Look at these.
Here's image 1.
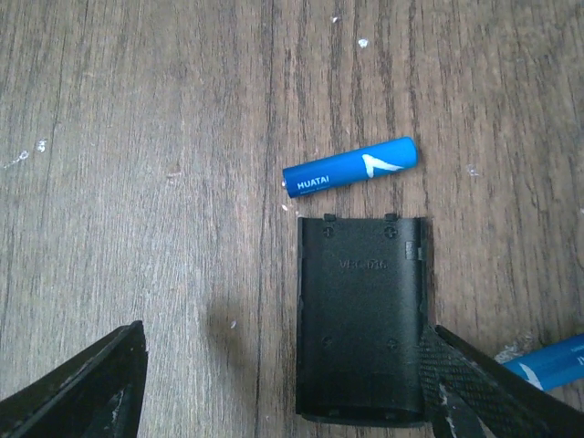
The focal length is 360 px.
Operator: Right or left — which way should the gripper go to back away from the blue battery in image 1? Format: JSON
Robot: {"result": "left"}
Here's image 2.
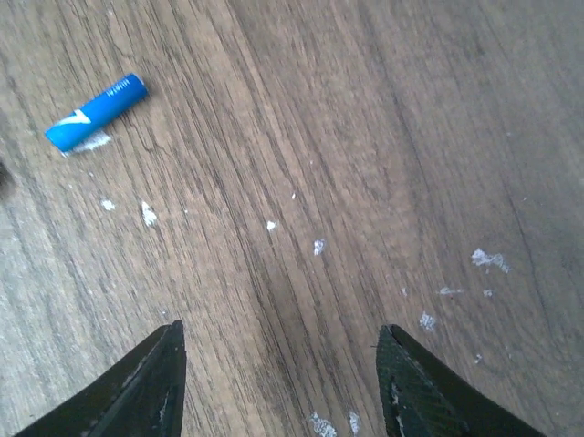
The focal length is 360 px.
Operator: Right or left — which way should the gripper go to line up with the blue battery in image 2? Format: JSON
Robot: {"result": "left"}
